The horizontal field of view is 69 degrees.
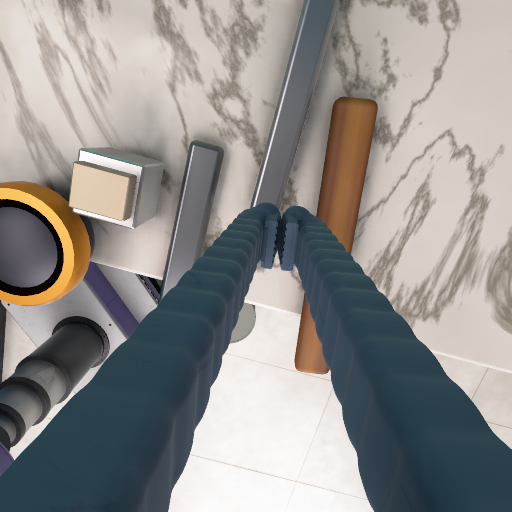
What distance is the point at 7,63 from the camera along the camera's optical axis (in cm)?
35.7

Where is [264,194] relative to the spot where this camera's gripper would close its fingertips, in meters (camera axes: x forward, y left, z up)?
(0.058, 0.011, 0.043)

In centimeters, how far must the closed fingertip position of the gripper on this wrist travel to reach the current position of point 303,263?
6.8

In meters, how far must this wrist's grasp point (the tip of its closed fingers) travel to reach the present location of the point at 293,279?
0.114

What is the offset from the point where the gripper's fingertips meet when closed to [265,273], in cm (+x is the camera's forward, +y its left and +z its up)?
(10.3, 0.9, -3.6)

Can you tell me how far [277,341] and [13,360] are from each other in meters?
1.125

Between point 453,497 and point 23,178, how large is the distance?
1.466ft

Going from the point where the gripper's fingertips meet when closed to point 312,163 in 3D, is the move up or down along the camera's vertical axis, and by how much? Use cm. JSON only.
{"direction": "up", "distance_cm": 7.5}

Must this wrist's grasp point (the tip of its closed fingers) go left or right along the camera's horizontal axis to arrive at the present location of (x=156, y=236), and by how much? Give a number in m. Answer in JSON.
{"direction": "left", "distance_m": 0.127}

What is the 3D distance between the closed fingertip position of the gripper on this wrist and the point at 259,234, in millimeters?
60

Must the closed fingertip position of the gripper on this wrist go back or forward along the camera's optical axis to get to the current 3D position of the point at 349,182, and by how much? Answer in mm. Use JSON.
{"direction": "forward", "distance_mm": 47}

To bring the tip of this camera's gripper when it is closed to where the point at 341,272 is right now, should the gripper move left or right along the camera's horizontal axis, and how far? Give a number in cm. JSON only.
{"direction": "right", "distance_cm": 2.1}

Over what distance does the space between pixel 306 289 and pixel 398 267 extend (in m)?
0.221

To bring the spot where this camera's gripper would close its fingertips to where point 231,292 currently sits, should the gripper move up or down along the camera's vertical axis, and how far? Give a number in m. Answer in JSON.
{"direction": "down", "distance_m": 0.032}

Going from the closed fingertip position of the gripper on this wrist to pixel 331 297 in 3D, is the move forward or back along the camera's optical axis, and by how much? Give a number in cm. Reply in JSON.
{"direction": "back", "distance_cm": 14.9}

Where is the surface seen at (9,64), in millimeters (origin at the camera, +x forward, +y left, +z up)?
(358, 239, 186)

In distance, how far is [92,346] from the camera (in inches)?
46.11

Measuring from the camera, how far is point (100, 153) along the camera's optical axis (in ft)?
1.048

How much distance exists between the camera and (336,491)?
1676mm

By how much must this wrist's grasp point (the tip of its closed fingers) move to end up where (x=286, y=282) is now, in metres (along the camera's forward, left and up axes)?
(0.105, -0.015, -0.046)
